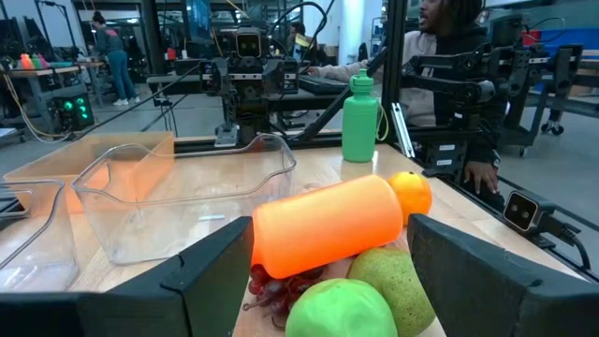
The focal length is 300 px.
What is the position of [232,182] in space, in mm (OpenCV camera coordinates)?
(-133, 20, 581)

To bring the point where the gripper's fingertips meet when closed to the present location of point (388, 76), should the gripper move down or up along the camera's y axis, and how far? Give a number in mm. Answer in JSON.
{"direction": "up", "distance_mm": 249}

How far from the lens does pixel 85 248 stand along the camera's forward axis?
15.46 inches

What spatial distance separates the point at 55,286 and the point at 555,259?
574mm

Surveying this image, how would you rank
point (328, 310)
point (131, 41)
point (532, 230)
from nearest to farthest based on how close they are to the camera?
1. point (328, 310)
2. point (532, 230)
3. point (131, 41)

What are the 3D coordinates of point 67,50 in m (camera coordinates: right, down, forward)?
(-3.283, -1.704, 4.202)

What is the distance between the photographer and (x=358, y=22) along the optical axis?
465.9 cm

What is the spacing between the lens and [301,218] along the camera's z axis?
0.906 feet

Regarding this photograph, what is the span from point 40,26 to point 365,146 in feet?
17.370

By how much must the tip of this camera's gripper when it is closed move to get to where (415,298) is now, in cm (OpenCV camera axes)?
(7.8, 8.0, 12.6)

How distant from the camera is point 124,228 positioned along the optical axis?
346mm

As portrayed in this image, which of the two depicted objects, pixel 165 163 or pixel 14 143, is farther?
pixel 14 143

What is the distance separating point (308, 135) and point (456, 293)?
2.273 feet

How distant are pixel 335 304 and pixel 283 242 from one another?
0.249 feet

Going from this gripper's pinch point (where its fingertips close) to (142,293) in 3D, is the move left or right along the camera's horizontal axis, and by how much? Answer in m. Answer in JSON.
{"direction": "left", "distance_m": 0.040}

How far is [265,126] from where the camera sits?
29.30 inches

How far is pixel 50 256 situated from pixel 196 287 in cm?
42.3

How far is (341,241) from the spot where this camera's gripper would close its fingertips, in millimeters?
177

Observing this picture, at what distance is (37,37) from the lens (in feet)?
13.002

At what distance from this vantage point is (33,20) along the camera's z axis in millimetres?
3915

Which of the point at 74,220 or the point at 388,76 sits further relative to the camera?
the point at 388,76

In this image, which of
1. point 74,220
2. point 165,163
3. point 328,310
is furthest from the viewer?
point 165,163

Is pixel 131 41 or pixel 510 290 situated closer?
pixel 510 290

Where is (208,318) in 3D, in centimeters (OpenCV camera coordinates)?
(-2.1, 3.4, 6.9)

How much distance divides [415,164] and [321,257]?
449 millimetres

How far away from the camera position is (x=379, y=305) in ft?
0.697

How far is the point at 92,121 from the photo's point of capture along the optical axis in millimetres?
4044
